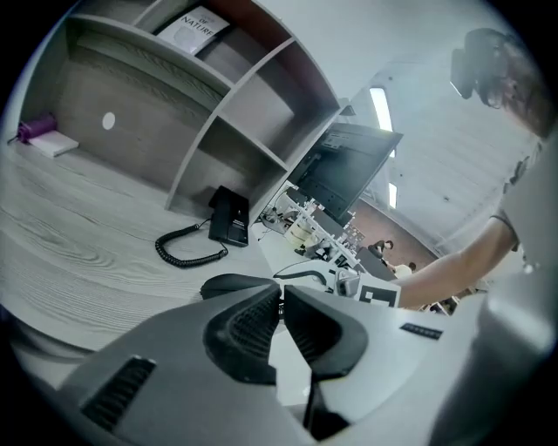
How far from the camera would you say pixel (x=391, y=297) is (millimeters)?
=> 133 millimetres
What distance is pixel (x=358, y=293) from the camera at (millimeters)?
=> 160 millimetres
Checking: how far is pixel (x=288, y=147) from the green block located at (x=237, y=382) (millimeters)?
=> The camera can't see the green block from here.
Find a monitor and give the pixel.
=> (x=344, y=169)
